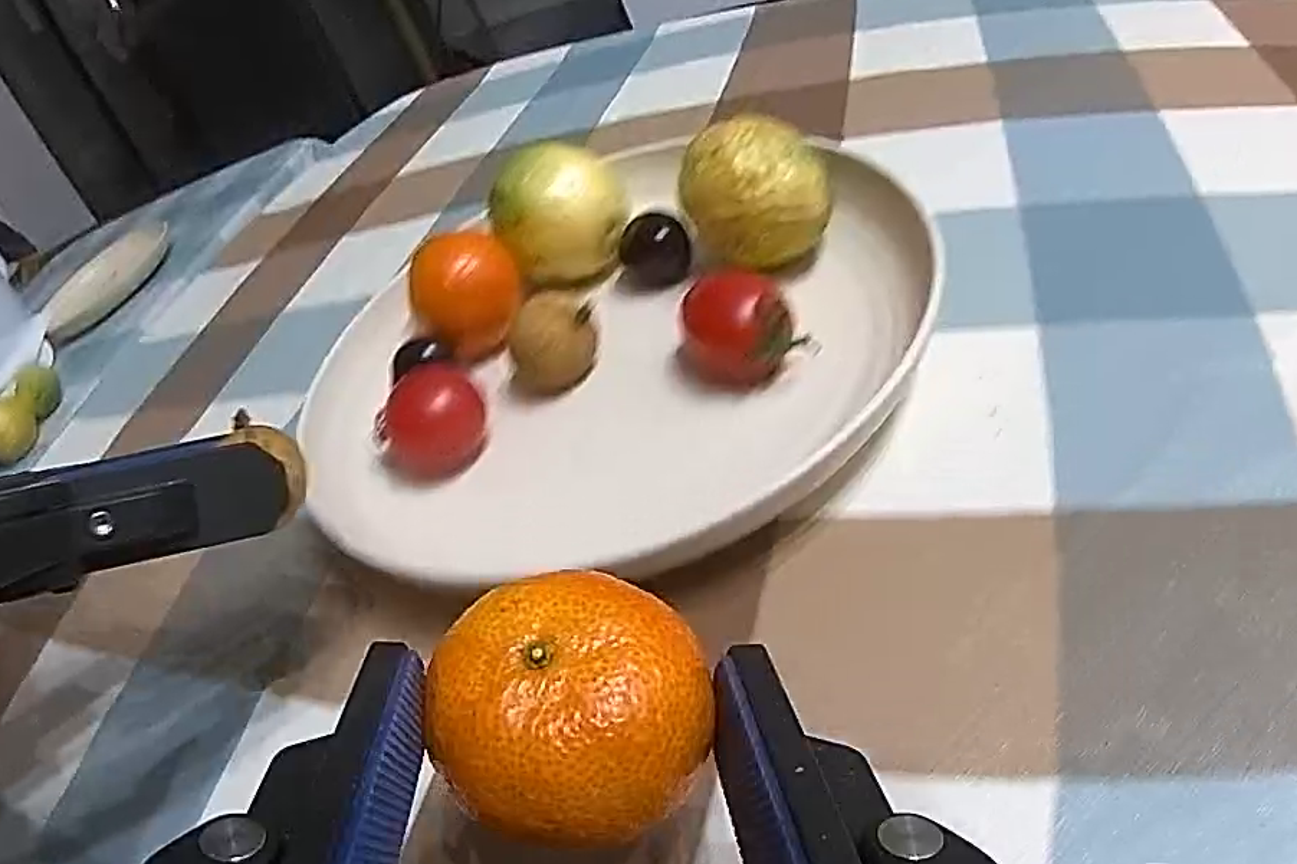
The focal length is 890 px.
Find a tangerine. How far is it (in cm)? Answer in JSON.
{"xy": [568, 718], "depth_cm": 11.0}
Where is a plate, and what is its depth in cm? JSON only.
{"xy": [640, 470], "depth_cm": 23.3}
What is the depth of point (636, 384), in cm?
26.0
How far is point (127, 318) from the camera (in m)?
0.817
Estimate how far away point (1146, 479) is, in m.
0.170
